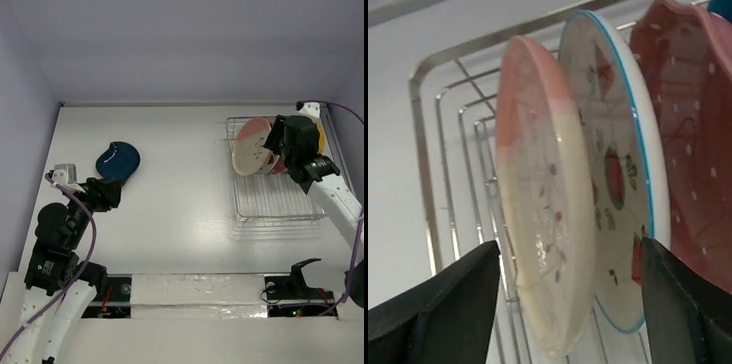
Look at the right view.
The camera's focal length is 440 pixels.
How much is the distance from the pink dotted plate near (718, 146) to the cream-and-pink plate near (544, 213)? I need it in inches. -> approx. 4.2 inches
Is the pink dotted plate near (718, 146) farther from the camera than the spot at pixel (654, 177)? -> yep
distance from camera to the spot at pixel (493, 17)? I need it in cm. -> approx. 49.1 centimeters
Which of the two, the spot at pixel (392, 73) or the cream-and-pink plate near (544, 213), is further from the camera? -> the spot at pixel (392, 73)
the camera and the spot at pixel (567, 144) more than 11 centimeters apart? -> yep
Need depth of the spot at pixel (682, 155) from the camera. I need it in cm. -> approx. 29.7 centimeters
